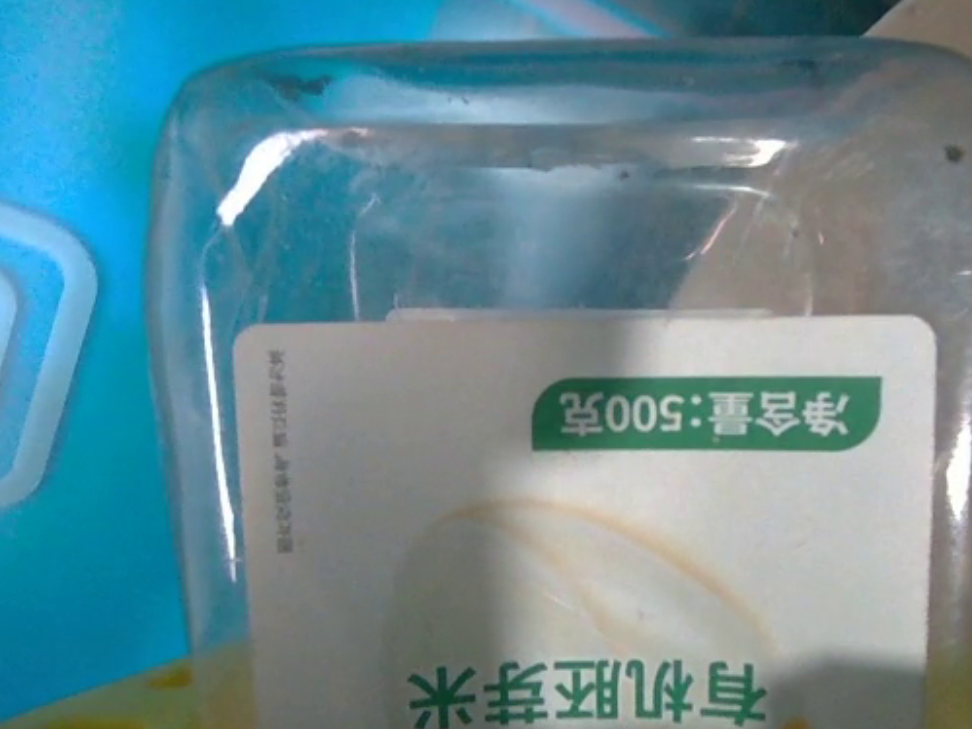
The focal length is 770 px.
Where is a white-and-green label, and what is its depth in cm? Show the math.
Pixel: (589, 574)
Edges: (248, 588), (926, 588)
Size in pixels = 926 - 248 = 678 px
Physical size ≈ 5.8 cm
Distance = focal length * physical size / size in pixels = 770 * 5.8 / 678 = 6.6 cm
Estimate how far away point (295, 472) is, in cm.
6.6
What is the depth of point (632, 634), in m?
0.064
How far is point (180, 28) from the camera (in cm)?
25.3
